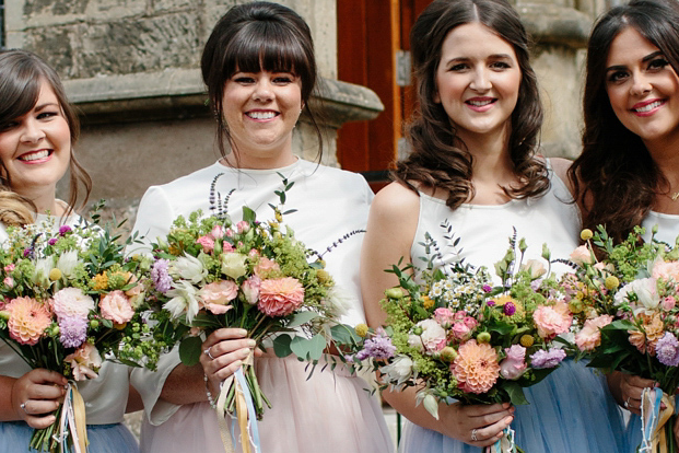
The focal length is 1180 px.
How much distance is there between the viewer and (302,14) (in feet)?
15.7

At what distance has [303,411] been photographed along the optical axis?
9.79 feet

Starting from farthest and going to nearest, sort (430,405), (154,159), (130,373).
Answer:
(154,159) → (130,373) → (430,405)

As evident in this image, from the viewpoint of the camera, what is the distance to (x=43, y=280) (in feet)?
8.49

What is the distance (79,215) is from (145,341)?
810 mm

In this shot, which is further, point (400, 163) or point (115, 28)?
point (115, 28)

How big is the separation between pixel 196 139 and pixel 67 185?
0.56m

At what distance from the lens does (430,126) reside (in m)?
3.19

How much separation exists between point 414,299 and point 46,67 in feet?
3.94

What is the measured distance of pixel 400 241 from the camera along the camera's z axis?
119 inches

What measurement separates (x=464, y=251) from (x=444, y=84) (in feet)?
1.45

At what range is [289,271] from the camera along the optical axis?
260cm

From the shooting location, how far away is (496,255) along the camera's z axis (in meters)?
3.03

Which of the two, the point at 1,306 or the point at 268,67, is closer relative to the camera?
the point at 1,306

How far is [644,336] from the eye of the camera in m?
2.60

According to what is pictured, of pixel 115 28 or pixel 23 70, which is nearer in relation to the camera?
pixel 23 70

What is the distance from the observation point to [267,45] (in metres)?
3.06

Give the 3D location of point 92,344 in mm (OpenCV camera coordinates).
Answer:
(-563, 268, 2669)

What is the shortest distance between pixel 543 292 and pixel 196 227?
79cm

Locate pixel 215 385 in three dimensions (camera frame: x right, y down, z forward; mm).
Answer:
(-295, 380, 2810)

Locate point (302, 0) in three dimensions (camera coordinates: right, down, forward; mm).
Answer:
(-150, -906, 4764)

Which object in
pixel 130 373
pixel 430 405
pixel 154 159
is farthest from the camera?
pixel 154 159

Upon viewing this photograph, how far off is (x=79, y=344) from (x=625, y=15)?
164cm
